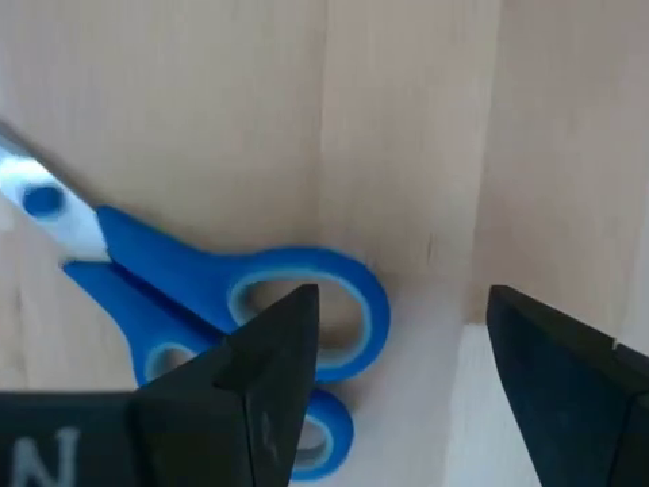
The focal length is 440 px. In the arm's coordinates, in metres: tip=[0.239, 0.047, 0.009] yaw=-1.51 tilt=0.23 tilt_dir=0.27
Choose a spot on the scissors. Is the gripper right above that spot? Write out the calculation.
Scissors: at (219, 318)
Spot straight below the gripper: (396, 292)
Offset right in the picture ≈ -0.054 m
Offset up in the picture ≈ -0.008 m
Picture right, in the arm's axes = (cos(yaw), sin(yaw)) = (cos(-1.51), sin(-1.51)) = (0.061, -0.998)
Picture up, in the arm's axes = (-sin(yaw), cos(yaw)) = (0.998, 0.061)
Move = offset right × picture right + offset up × picture up = -0.054 × (0.061, -0.998) + (-0.008) × (0.998, 0.061) = (-0.011, 0.053) m
Target = tip + move = (0.239, 0.047) + (-0.011, 0.053) = (0.228, 0.100) m
Distance to move = √((-0.011)² + 0.053²) = 0.054 m
Lined up (within 0.02 m)? 0.054 ≥ 0.02, so no
